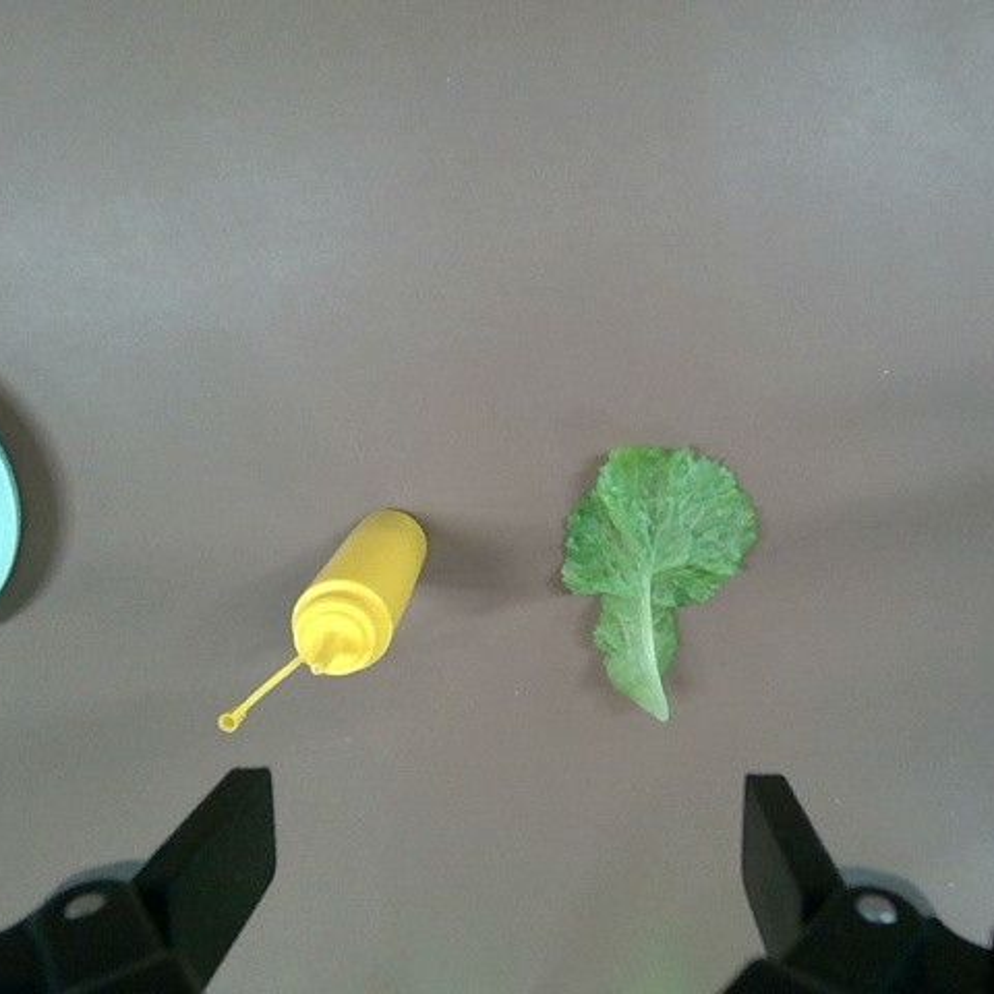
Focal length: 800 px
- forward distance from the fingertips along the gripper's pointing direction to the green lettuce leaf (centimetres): 33
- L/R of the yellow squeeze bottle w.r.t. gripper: left
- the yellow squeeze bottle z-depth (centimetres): 37
